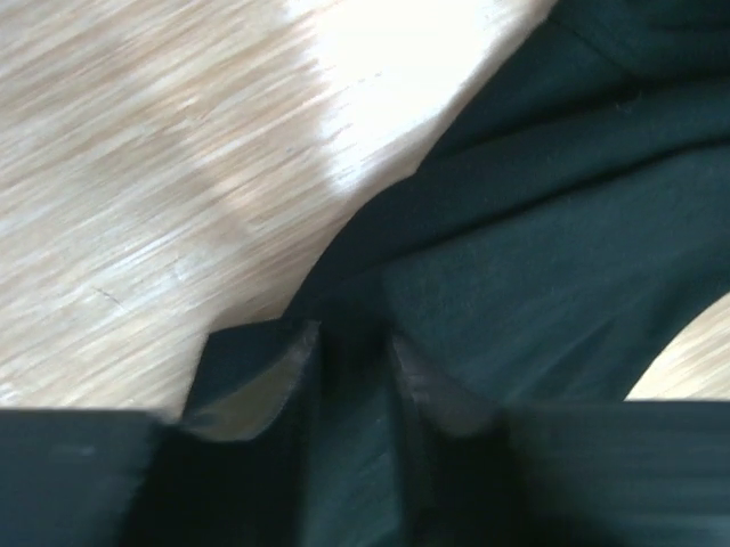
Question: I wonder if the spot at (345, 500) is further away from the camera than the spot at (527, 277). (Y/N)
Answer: Y

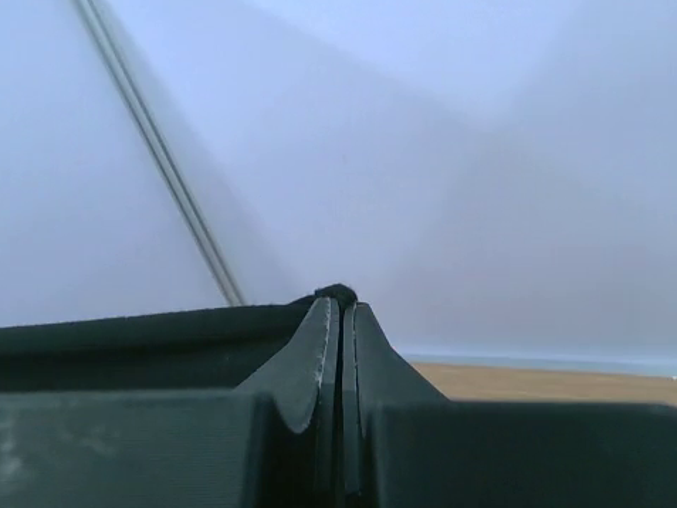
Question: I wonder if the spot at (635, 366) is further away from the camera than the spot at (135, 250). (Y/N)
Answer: N

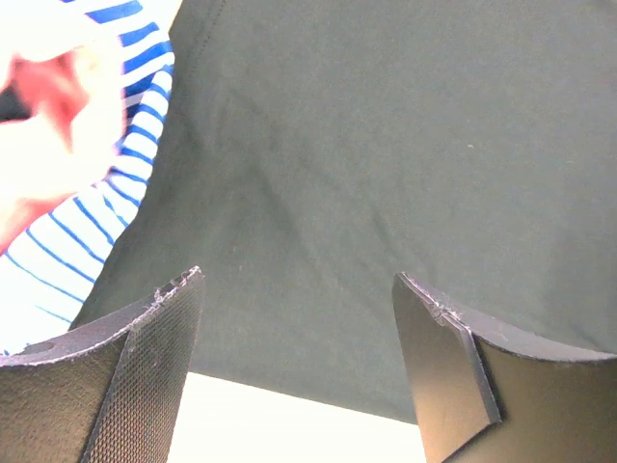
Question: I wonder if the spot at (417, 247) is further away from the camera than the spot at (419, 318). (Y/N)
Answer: Y

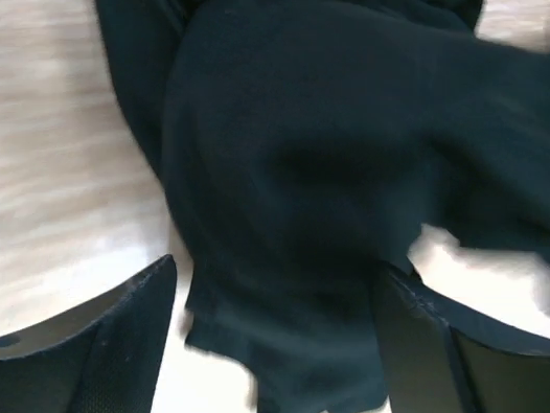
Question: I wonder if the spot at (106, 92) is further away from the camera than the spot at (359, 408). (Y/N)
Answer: N

